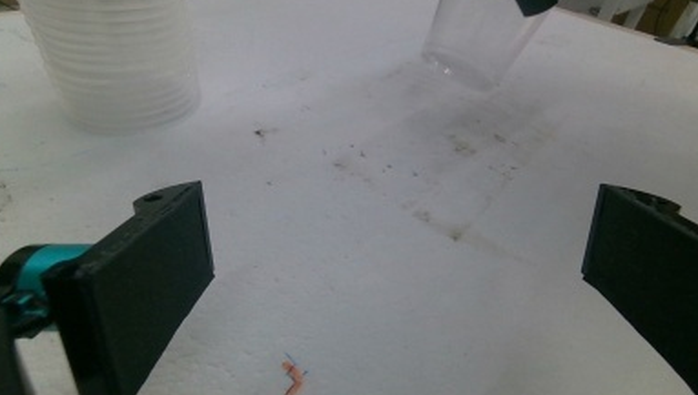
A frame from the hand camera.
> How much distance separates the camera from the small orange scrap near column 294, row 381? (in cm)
12.3 cm
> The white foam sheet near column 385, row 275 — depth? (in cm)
15.7 cm
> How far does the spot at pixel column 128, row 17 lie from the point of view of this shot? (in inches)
7.0 in
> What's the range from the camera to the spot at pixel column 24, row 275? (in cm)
6.9 cm
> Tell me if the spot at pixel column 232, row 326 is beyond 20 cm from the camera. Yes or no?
no
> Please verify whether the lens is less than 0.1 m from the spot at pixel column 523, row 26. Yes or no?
no
